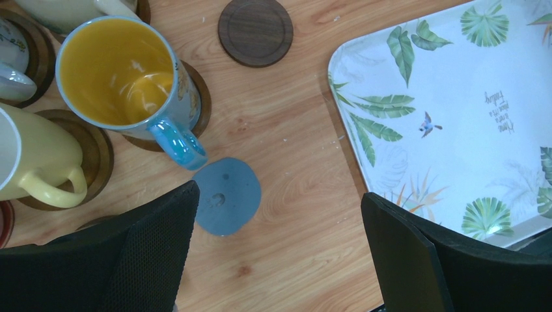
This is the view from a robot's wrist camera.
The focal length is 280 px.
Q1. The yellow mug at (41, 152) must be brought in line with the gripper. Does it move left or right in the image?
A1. right

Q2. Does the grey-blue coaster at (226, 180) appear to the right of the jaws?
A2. no

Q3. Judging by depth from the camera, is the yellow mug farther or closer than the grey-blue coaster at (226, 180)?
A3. closer

